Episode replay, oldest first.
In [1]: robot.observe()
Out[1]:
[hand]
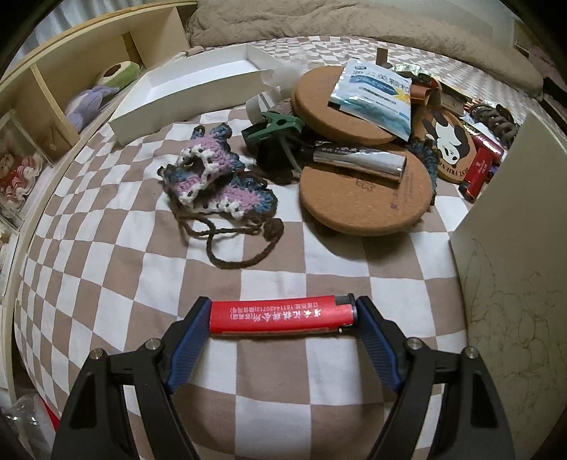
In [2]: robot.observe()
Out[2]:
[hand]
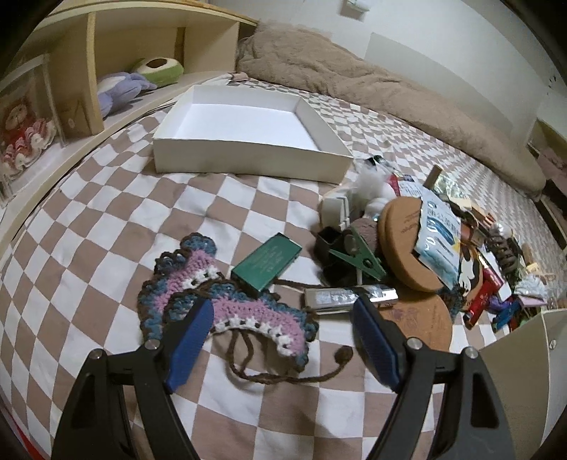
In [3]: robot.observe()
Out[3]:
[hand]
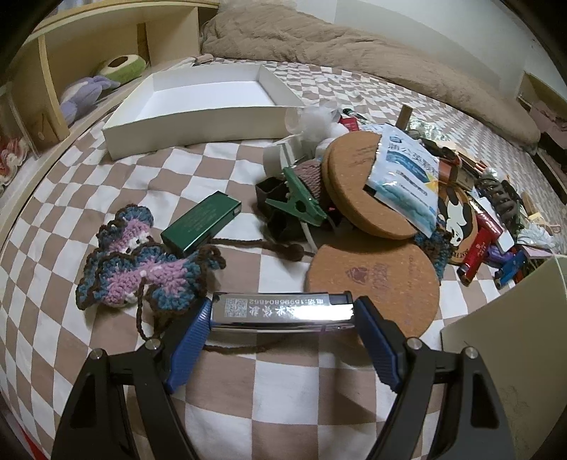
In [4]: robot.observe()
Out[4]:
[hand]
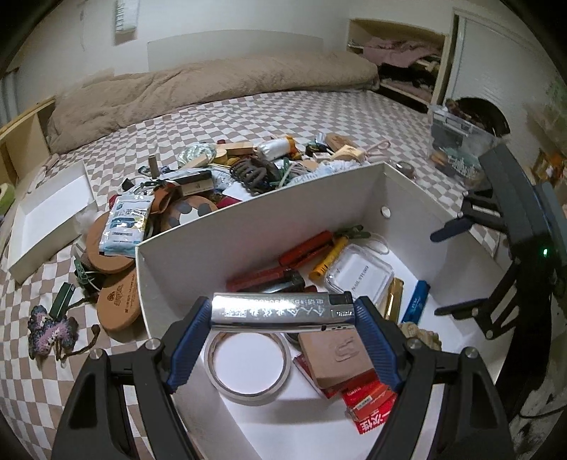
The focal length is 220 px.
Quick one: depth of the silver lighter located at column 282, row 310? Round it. 11cm.
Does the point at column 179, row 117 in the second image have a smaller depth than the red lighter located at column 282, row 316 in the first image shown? No.
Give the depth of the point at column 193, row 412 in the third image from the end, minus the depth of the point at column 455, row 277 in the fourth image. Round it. -12cm.
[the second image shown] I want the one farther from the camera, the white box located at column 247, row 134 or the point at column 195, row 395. The white box located at column 247, row 134.
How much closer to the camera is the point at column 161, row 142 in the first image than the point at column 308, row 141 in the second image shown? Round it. 17cm.
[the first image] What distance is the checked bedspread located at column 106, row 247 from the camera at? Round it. 15cm.
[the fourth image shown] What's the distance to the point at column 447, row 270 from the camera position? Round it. 23cm.
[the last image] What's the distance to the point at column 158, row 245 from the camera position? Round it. 17cm.
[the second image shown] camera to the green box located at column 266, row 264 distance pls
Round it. 18cm.
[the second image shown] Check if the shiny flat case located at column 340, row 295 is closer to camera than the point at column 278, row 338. No.
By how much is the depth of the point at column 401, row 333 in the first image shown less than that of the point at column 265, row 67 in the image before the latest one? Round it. 30cm.
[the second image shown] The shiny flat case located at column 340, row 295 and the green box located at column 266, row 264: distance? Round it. 7cm.
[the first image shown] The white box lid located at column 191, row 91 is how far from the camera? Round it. 22cm.
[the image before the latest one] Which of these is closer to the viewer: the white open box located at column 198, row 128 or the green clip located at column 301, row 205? The green clip.
